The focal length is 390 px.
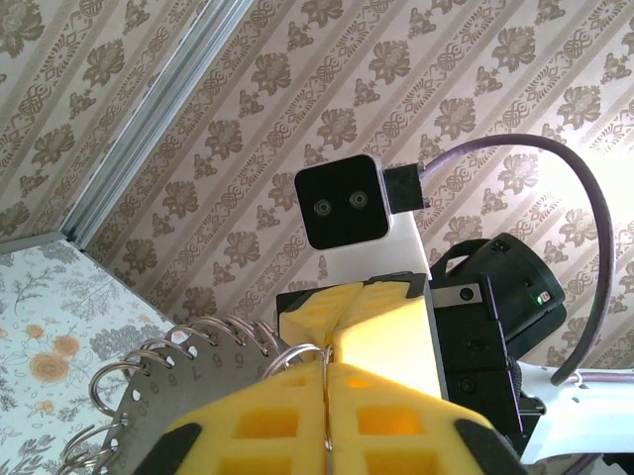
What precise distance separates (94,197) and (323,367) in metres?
0.720

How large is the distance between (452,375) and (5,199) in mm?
607

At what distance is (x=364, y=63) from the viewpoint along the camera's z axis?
625 mm

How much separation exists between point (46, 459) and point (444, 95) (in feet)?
2.268

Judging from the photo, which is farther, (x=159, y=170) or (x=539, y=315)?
(x=159, y=170)

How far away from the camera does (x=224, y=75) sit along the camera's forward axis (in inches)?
25.37

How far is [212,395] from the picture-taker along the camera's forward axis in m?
0.118

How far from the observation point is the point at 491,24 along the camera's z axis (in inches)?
23.62

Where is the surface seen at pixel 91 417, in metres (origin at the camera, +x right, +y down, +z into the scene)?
(-0.254, 0.199, 0.425)

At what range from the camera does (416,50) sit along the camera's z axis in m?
0.615

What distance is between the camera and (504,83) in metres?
0.614

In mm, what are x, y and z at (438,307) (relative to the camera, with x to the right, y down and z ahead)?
(54, 32, 177)

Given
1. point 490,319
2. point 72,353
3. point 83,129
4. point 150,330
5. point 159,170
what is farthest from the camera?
point 159,170

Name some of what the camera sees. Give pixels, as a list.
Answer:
- keyring (169,397)

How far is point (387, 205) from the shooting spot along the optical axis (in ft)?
0.608

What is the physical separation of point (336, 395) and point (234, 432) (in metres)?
0.020

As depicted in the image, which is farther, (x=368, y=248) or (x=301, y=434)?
(x=368, y=248)

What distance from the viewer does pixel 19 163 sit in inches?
19.33
